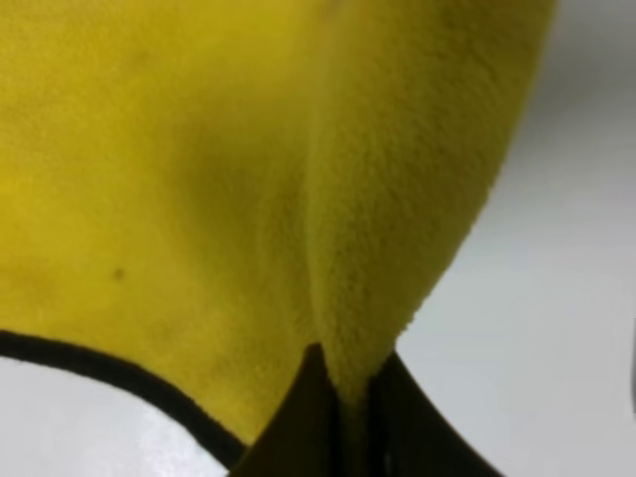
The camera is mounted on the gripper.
how far away is point column 634, row 104 from the camera in this shot
(in meters) Return JSON. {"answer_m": 0.22}
What's the depth of point column 590, row 328 in this frame (meters)? Return JSON. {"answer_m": 0.23}
what is distance of point column 595, row 348 to the camera
(in meters) Return JSON. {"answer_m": 0.23}
How far would I have to move to get from point column 107, row 412 to point column 63, row 437 in a straight line (meters)? Return JSON. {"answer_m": 0.02}
Estimate how far from the lens point column 63, row 437 is. (in meters) Return JSON. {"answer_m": 0.25}
Find the depth of point column 107, row 412. (in meters) Return JSON. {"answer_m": 0.24}
